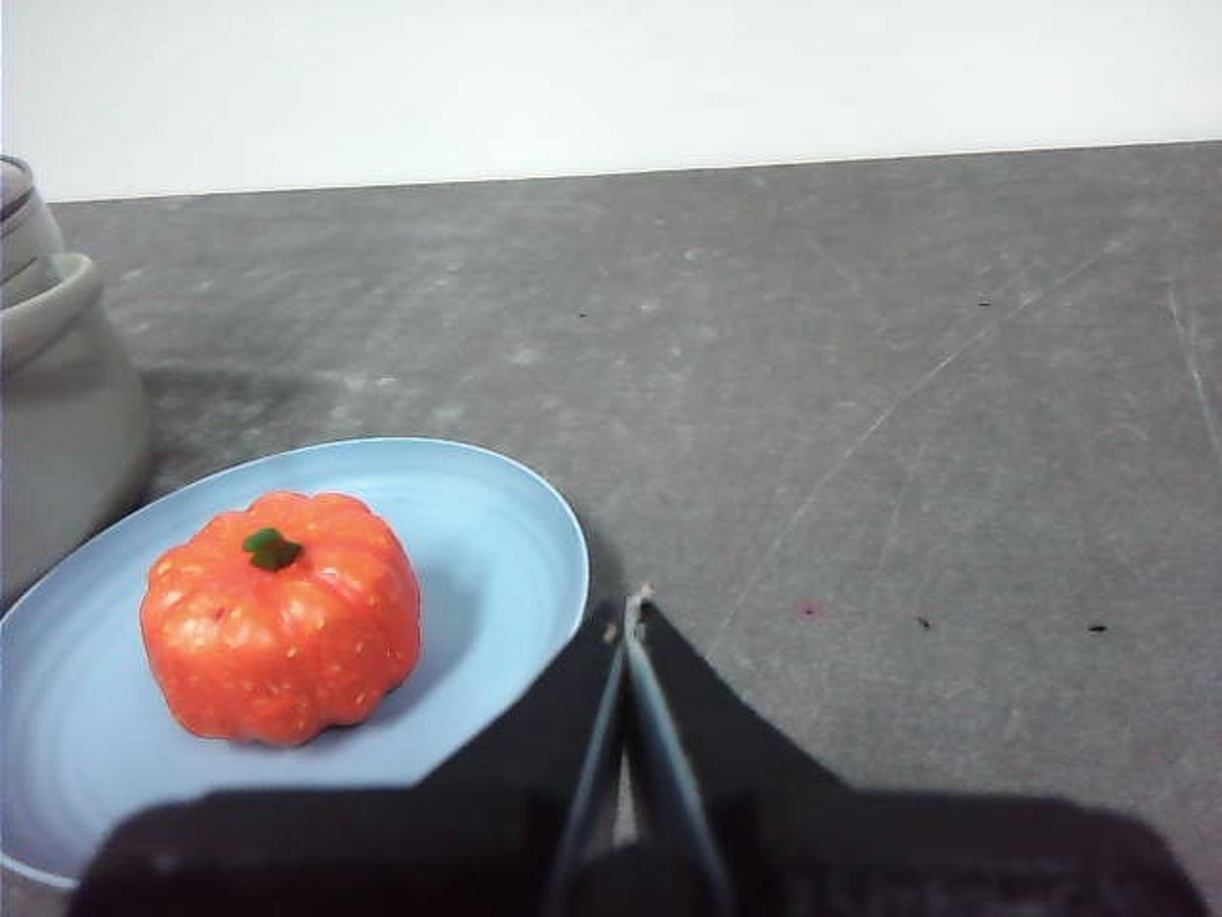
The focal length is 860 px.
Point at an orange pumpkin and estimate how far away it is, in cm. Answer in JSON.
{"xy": [277, 619], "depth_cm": 23.9}
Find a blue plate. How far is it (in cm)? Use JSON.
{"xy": [96, 753], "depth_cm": 26.9}
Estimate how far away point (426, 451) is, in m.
0.361
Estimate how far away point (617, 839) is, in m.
0.150
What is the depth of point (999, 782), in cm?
23.5
